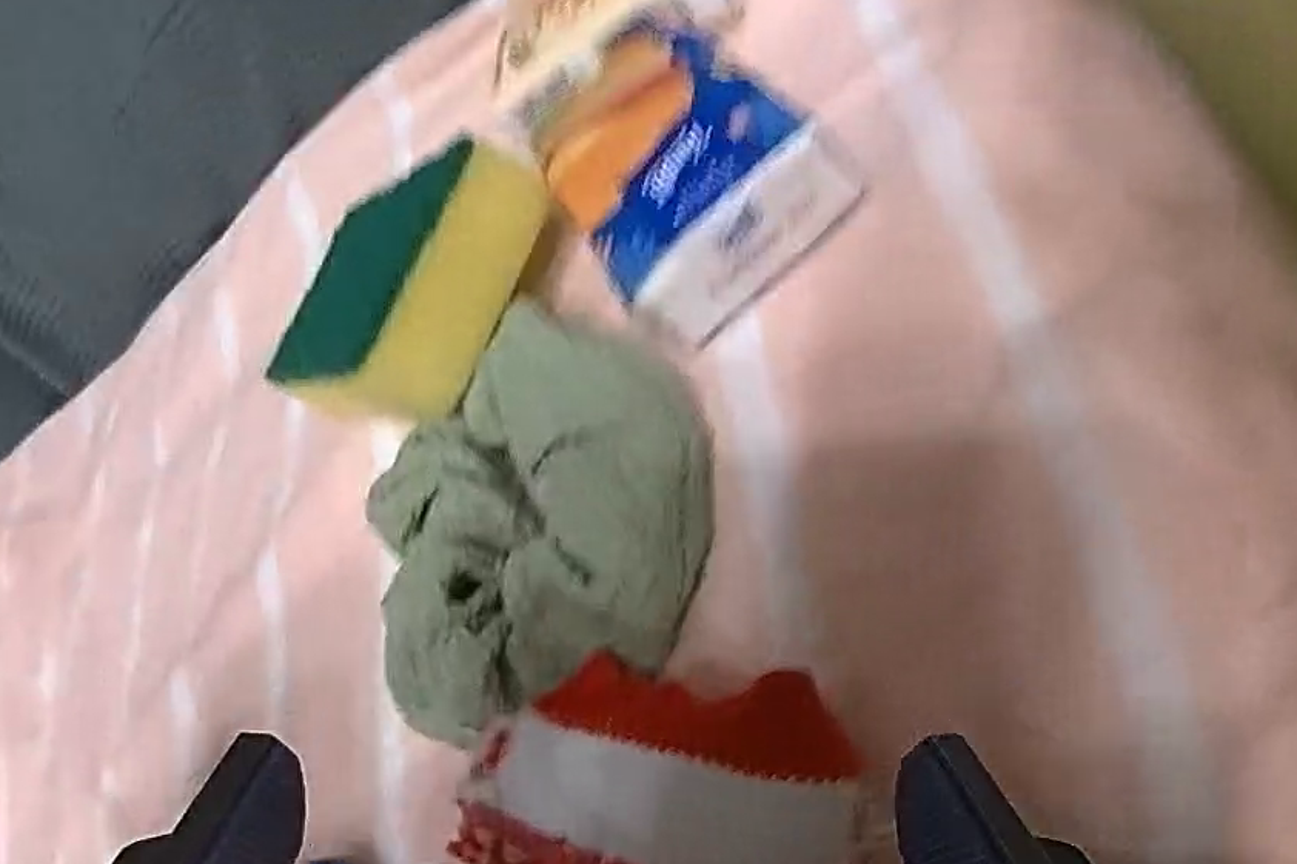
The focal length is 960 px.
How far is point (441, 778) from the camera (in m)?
0.198
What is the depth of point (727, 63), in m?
0.195
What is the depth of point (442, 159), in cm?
22.4
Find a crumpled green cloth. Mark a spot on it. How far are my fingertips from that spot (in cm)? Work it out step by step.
Where the fingertips would meet: pixel (606, 755), depth ≈ 12.9 cm
Crumpled green cloth: pixel (546, 519), depth ≈ 19.0 cm
Ahead = object depth - fingertip depth = 19.0 - 12.9 = 6.1 cm
Right of the fingertips ≈ -1.2 cm
Down from the fingertips ≈ -3.1 cm
Straight-line distance = sqrt(ahead^2 + right^2 + down^2) = sqrt(6.1^2 + (-1.2)^2 + (-3.1)^2) = 6.9 cm
